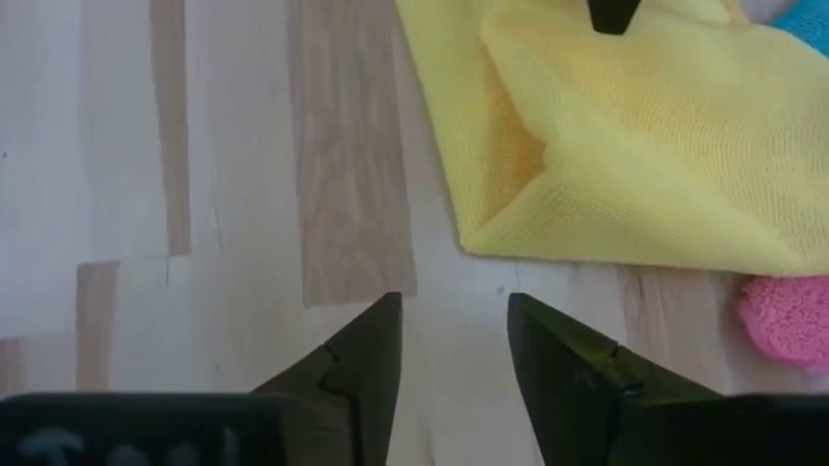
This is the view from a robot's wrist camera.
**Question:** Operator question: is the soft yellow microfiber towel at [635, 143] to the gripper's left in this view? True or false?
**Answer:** false

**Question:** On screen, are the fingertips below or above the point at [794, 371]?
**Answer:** above

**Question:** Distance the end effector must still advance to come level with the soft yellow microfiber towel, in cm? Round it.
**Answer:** 7 centimeters

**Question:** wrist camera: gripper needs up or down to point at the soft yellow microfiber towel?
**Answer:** up

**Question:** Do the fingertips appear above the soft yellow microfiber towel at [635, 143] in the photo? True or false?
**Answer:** false

